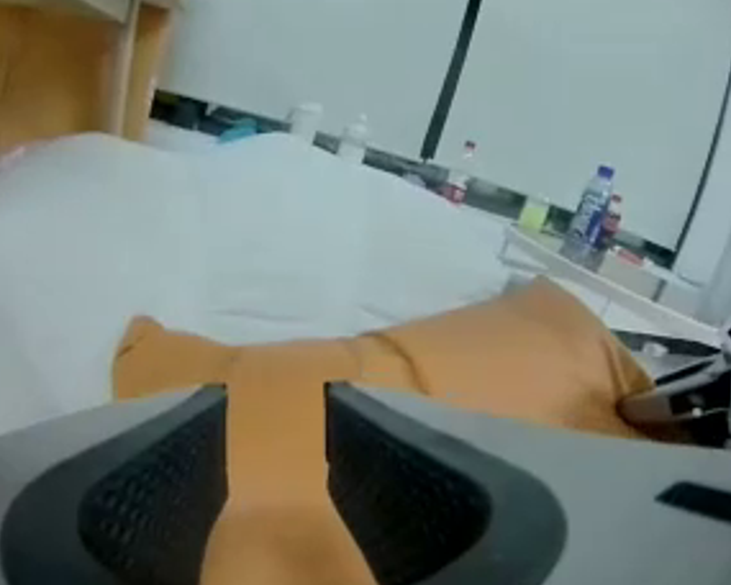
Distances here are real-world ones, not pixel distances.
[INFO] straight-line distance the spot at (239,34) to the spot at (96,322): 109 centimetres
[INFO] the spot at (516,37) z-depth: 118 centimetres
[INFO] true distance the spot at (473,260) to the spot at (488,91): 100 centimetres
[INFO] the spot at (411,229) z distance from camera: 52 centimetres
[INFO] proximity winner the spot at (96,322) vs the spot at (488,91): the spot at (96,322)
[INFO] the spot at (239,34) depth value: 96 centimetres
